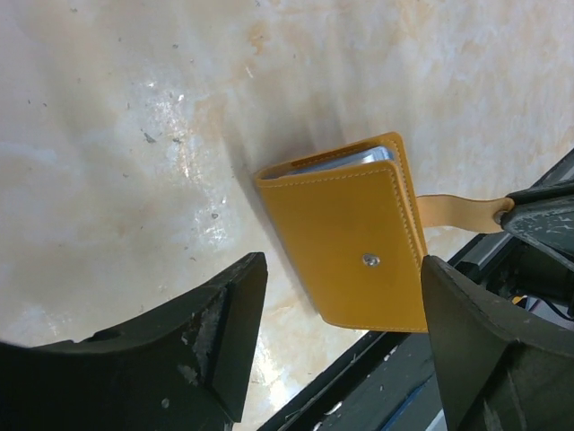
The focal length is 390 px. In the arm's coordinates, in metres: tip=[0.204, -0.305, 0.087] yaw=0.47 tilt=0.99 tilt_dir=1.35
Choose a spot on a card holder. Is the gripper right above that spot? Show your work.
Card holder: at (349, 213)
Spot straight below the gripper: (242, 235)
Error right in the image ≈ 0.026 m
Error up in the image ≈ 0.015 m
Image right, in the arm's axes = (cos(yaw), sin(yaw)) = (cos(0.47), sin(0.47)) = (0.892, 0.453)
Image up, in the arm's axes = (-sin(yaw), cos(yaw)) = (-0.453, 0.892)
Move = error right * image right + error up * image up = 0.026 * (0.892, 0.453) + 0.015 * (-0.453, 0.892) = (0.016, 0.025) m
New position = tip + move = (0.204, -0.305) + (0.016, 0.025) = (0.220, -0.280) m
Length of the move = sqrt(0.016^2 + 0.025^2) = 0.030 m
Lined up (within 0.02 m)? 0.030 >= 0.02, so no
